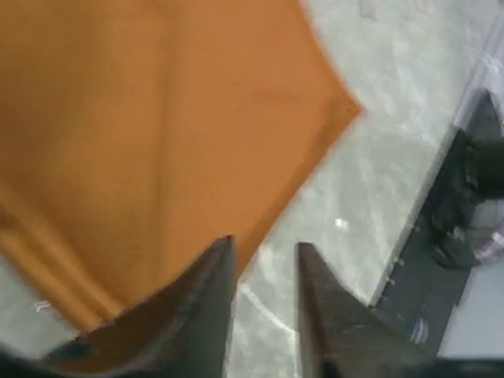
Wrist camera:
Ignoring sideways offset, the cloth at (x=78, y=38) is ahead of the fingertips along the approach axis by 123 millimeters.
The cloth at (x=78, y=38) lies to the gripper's left.
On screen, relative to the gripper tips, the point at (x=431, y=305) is lower.
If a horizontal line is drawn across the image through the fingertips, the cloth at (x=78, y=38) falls above it.
